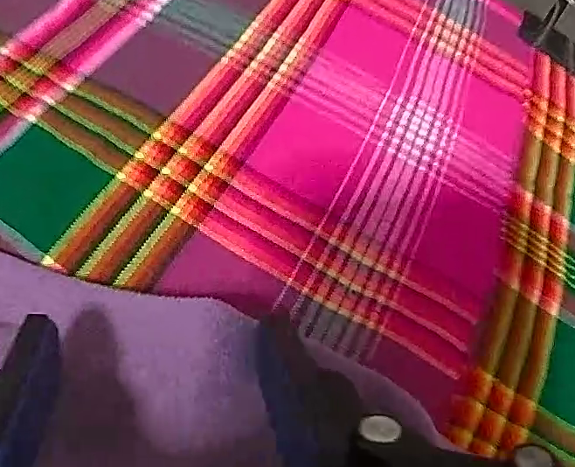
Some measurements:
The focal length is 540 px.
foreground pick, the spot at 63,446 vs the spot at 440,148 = The spot at 63,446.
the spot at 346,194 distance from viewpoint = 18 cm.
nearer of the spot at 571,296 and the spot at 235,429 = The spot at 235,429.
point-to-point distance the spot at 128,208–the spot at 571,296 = 16 cm.
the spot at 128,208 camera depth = 16 cm.
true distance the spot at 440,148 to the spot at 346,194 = 5 cm.
